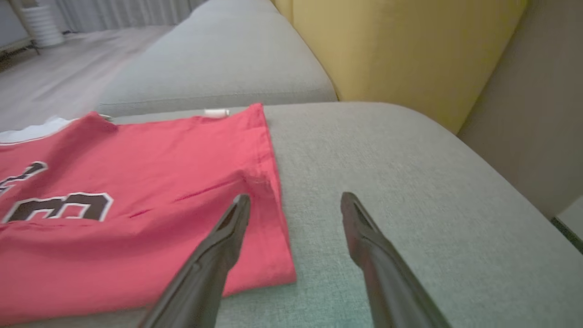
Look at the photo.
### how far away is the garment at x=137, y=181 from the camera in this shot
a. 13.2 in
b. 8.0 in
b.

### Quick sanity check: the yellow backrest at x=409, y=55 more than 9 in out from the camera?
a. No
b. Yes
b.

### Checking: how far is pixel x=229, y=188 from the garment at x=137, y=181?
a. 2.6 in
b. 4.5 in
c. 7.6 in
b.

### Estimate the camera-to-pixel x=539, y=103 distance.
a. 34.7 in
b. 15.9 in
b.

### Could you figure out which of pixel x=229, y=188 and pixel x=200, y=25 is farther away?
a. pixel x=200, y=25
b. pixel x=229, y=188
a.

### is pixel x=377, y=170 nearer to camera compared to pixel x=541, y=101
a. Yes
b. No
a.

